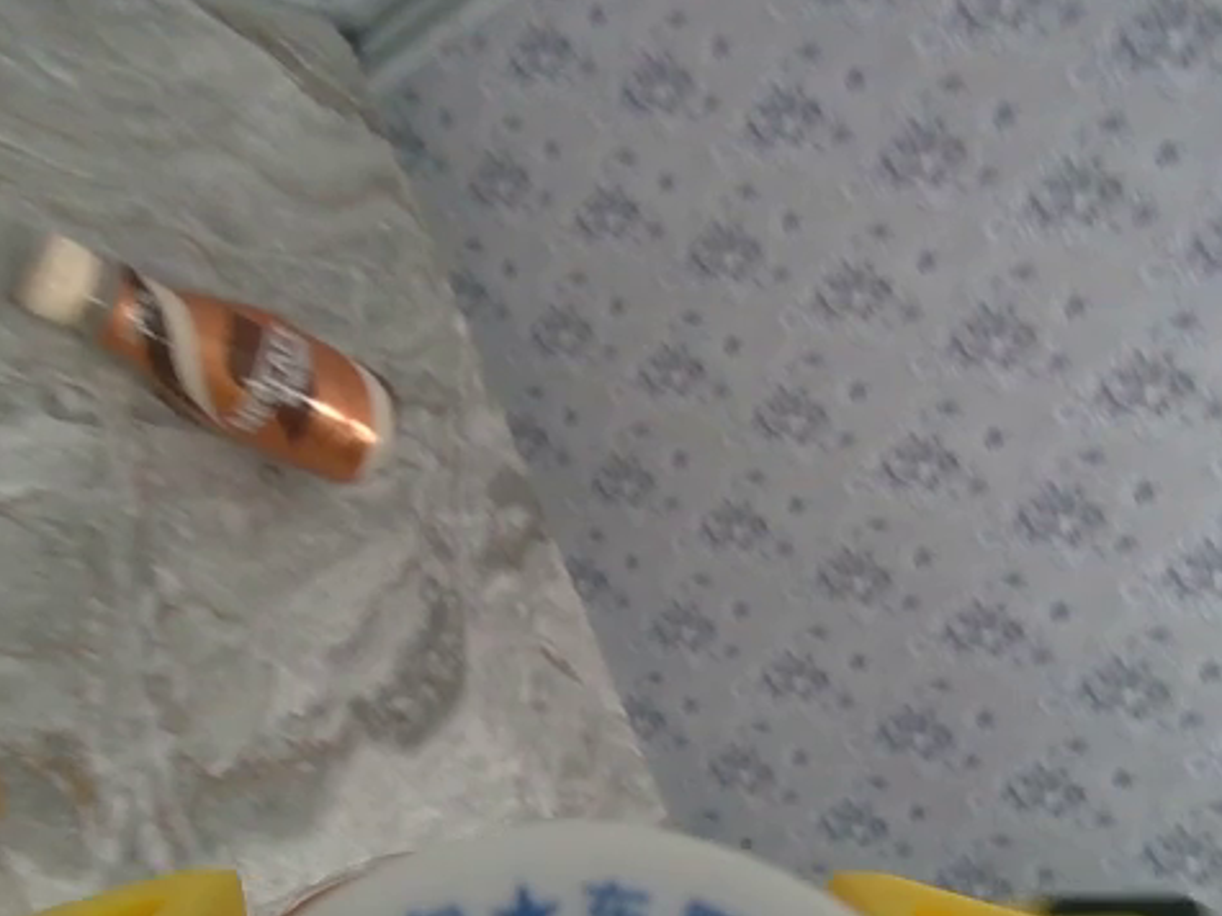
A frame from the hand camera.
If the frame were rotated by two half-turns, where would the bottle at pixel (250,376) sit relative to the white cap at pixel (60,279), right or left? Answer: right
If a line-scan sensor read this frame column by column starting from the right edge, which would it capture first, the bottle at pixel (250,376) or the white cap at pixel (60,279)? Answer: the bottle
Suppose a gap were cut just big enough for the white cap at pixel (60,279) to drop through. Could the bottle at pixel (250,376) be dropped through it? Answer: no
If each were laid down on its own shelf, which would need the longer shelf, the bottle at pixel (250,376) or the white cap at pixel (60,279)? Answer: the bottle
